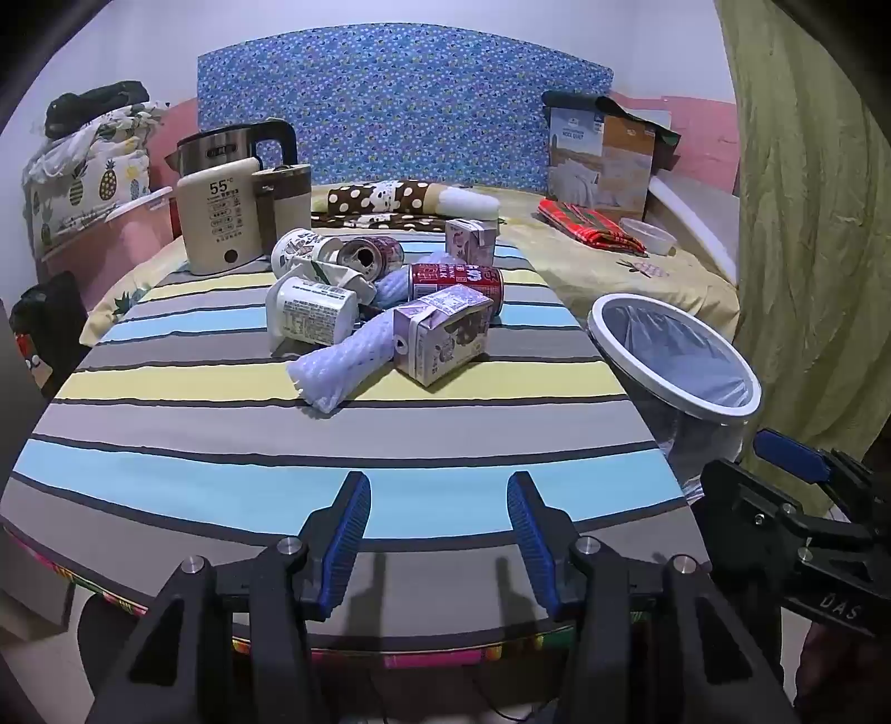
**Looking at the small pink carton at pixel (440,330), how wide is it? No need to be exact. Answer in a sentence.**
Side to side, the width of the small pink carton at pixel (440,330) is about 78 mm.

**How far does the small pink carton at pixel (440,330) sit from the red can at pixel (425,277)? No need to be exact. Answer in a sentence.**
The vector from the red can at pixel (425,277) to the small pink carton at pixel (440,330) has a length of 90 mm.

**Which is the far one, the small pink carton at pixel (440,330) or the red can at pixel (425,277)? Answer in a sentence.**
In this photo, of the small pink carton at pixel (440,330) and the red can at pixel (425,277), the more distant one is the red can.

